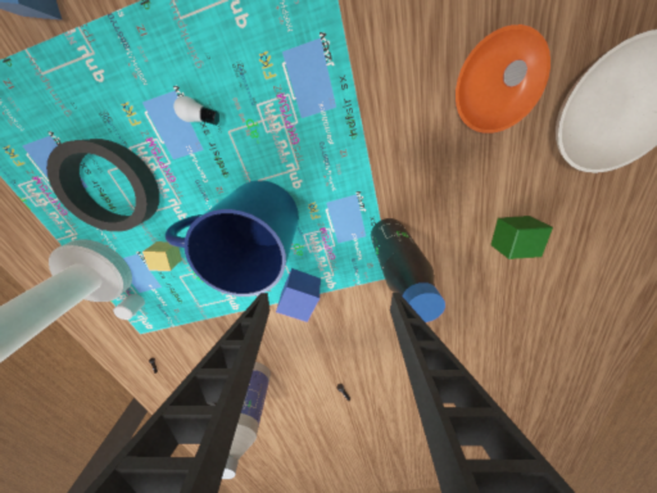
### Homework: given the wrist camera view, must the robot's hand move up or down to point directly at point [254, 8]? Tell me briefly.
Up, in its own frame.

### Homework: given the wrist camera view, must the robot's hand move up or down to point directly at point [144, 99]? Tell me briefly.
Up, in its own frame.

### Homework: given the wrist camera view, must the robot's hand move up or down to point directly at the coin? Tell me briefly.
Up, in its own frame.

### Homework: given the wrist camera view, must the robot's hand move up or down to point directly at the bowl located at [488, 85]? Tell me briefly.
Up, in its own frame.

### Homework: given the wrist camera view, must the robot's hand move up or down to point directly at the bulb? Tell me briefly.
Up, in its own frame.

